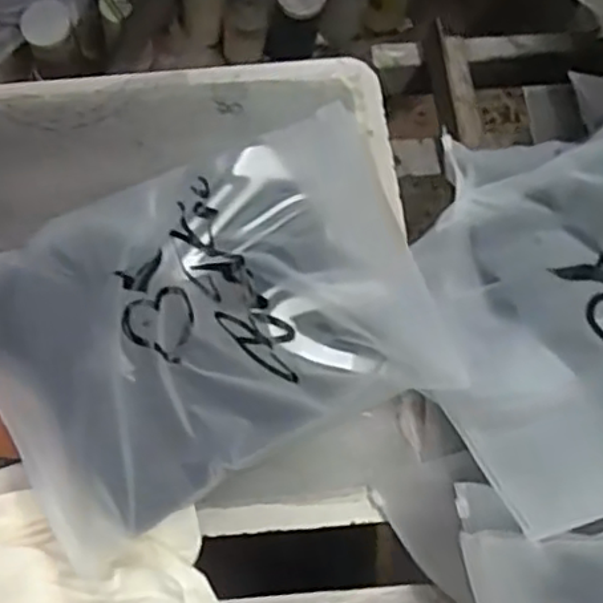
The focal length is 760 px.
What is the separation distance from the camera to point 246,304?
60.3cm

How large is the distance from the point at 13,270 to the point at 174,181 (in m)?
0.15

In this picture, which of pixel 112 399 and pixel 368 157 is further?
pixel 368 157

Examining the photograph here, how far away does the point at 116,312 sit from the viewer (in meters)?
0.55

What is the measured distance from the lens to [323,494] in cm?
58.1

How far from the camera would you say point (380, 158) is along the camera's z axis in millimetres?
692

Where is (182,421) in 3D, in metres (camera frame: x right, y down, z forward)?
(-0.089, 0.088, 0.547)

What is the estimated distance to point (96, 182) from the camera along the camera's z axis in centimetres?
64.7

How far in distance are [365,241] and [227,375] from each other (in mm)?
156

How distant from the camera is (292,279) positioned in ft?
2.00

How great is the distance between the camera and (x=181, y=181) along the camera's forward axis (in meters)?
0.63

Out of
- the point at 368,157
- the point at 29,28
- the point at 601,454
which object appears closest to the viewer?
the point at 601,454

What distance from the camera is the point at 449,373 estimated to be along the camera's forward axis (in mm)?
563

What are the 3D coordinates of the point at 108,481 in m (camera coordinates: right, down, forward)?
(-0.140, 0.129, 0.526)

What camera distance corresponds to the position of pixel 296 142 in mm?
663

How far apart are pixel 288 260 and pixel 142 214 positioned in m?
0.12

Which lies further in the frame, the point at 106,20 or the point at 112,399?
the point at 106,20

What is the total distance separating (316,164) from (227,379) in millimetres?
203

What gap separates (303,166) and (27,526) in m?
0.36

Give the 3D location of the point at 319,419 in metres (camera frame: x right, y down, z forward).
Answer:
(0.010, 0.088, 0.568)

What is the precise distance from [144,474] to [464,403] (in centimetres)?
23.2

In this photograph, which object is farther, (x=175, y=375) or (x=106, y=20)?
(x=106, y=20)

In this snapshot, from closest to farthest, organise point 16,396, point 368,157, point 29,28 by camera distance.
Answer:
point 16,396 < point 368,157 < point 29,28
